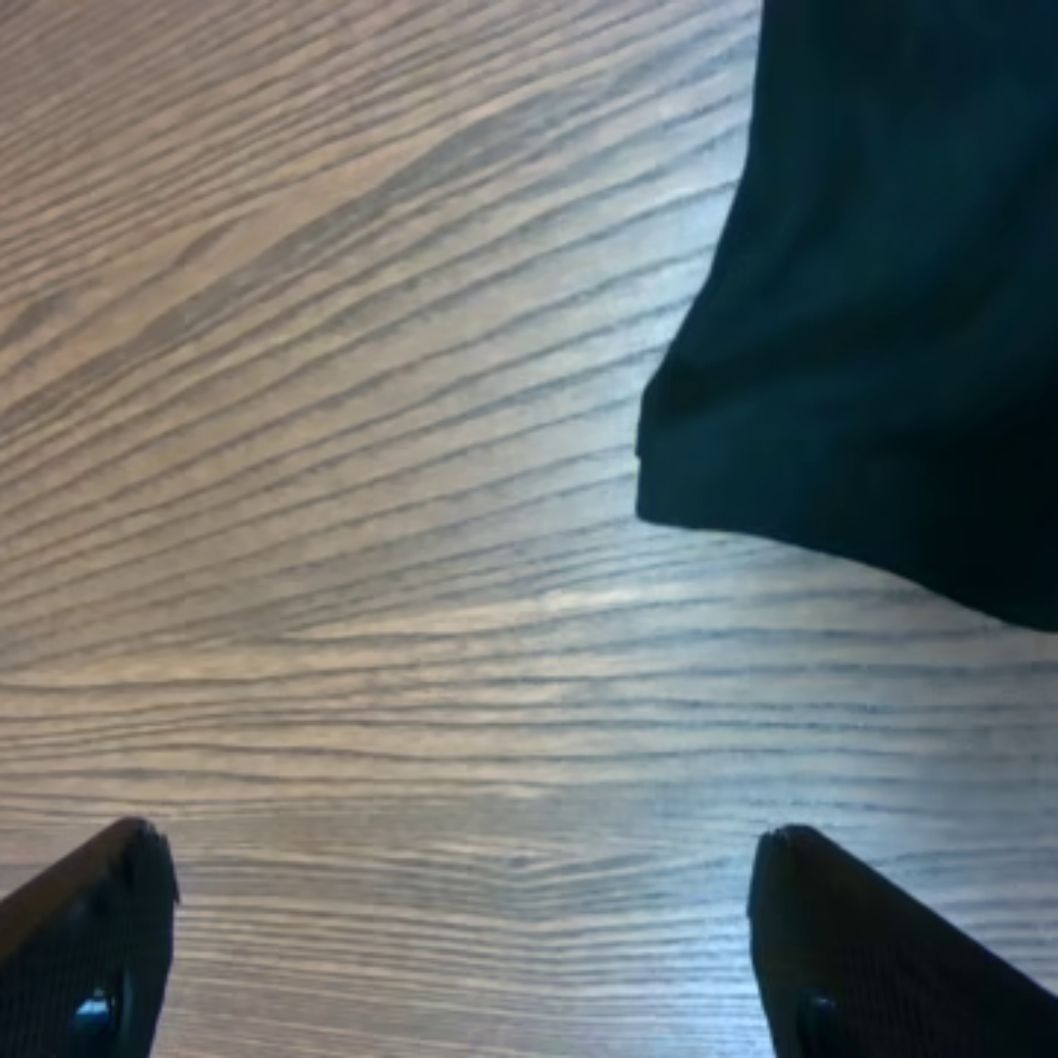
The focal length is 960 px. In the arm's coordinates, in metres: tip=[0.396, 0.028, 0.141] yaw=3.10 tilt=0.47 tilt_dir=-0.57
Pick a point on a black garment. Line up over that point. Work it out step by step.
Black garment: pixel (1033, 380)
Where the gripper would land: (712, 559)
Error right in the image ≈ 0.062 m
Error up in the image ≈ 0.045 m
Image right, in the arm's axes = (cos(yaw), sin(yaw)) = (cos(3.10), sin(3.10)) = (-0.999, 0.042)
Image up, in the arm's axes = (-sin(yaw), cos(yaw)) = (-0.042, -0.999)
Move = error right × image right + error up × image up = 0.062 × (-0.999, 0.042) + 0.045 × (-0.042, -0.999) = (-0.064, -0.042) m
Target = tip + move = (0.396, 0.028) + (-0.064, -0.042) = (0.332, -0.014) m
Distance to move = √((-0.064)² + (-0.042)²) = 0.077 m
Lined up already (within 0.02 m)? 0.077 ≥ 0.02, so no
